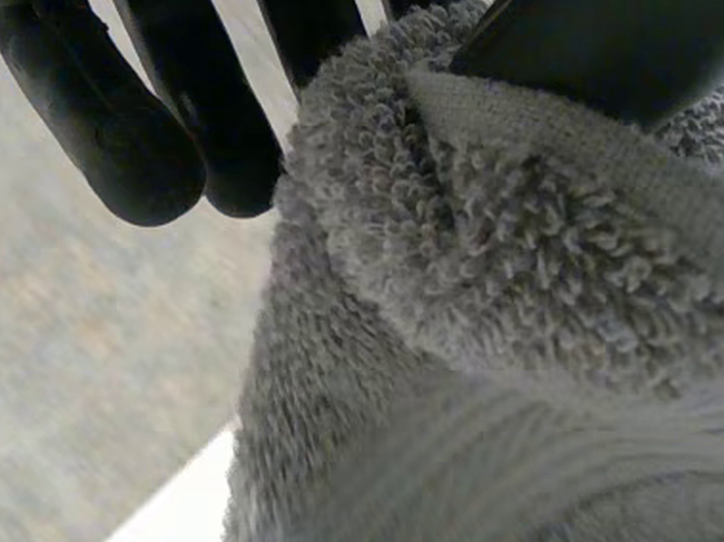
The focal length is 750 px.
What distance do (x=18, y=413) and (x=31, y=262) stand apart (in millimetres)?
139

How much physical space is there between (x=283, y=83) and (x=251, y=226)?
0.145 meters

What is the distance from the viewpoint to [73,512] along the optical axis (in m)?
0.718

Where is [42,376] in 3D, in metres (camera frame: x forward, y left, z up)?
(0.697, 0.294, -0.097)

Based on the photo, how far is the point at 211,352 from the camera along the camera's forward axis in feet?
2.423

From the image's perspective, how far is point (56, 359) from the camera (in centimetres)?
69.9

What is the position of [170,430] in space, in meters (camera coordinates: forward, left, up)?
(0.735, 0.185, -0.153)

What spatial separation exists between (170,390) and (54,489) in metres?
0.138

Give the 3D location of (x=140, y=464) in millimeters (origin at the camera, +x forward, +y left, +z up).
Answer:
(730, 212, -185)

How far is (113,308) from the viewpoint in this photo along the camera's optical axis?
708 mm

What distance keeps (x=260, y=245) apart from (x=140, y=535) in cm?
28.5

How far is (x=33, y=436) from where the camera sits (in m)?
0.700

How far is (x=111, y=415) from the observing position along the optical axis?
718 millimetres

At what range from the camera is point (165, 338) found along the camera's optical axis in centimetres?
72.5

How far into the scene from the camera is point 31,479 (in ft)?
2.310

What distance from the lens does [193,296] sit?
728 mm
